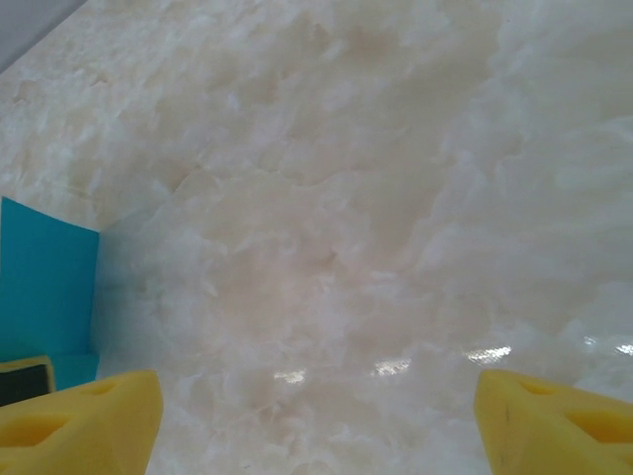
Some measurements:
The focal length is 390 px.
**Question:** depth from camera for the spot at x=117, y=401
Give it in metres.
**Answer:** approx. 0.075m

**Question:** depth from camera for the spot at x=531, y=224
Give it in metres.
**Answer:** approx. 0.170m

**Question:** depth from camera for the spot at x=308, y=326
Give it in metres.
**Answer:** approx. 0.212m

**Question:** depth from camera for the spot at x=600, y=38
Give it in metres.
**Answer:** approx. 0.170m

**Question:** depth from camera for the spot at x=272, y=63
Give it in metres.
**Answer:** approx. 0.260m

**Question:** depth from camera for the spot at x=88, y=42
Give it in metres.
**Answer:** approx. 0.384m

